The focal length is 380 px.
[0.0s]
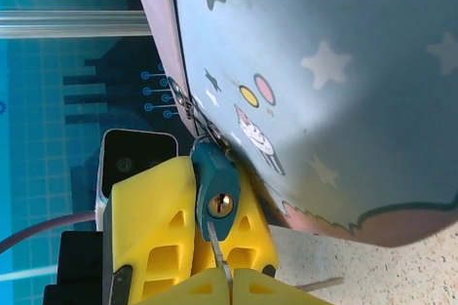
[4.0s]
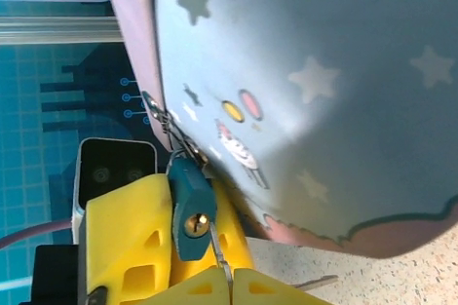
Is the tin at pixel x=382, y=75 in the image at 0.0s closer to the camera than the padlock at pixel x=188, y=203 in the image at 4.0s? yes
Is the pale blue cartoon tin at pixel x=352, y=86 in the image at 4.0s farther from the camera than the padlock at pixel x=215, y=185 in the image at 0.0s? no
